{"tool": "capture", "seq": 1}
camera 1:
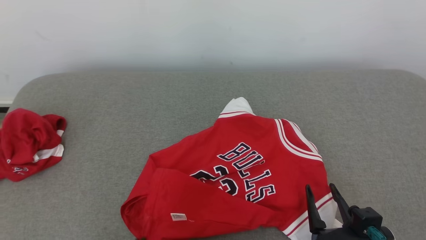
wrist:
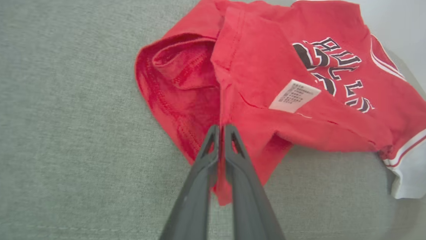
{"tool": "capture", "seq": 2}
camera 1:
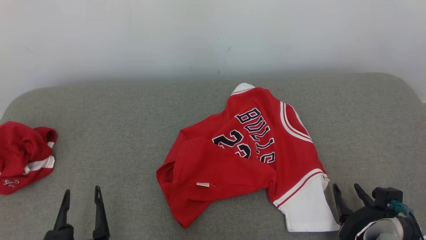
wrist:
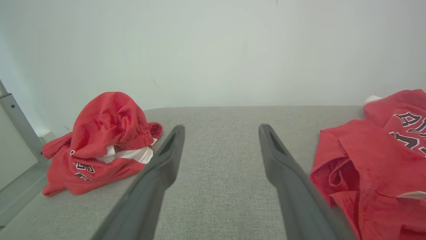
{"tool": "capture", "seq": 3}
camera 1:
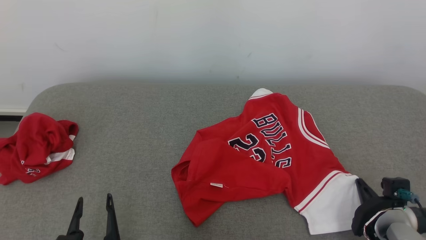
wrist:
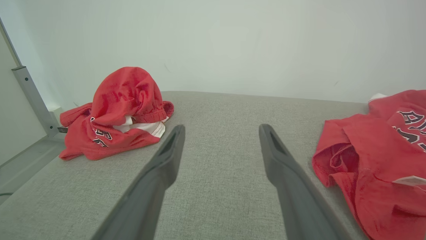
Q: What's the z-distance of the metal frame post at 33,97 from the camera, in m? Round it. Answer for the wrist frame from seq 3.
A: About 0.73 m from the camera.
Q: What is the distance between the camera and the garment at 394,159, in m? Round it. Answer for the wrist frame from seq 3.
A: About 0.23 m.
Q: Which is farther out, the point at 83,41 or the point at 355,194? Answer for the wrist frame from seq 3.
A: The point at 83,41 is deeper.
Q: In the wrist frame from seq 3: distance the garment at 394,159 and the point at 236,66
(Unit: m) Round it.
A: Around 0.50 m, point to point.
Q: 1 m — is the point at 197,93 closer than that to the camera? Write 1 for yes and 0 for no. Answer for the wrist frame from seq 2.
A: 1
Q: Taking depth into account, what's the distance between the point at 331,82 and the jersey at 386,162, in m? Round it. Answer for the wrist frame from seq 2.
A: About 0.44 m, straight-line.
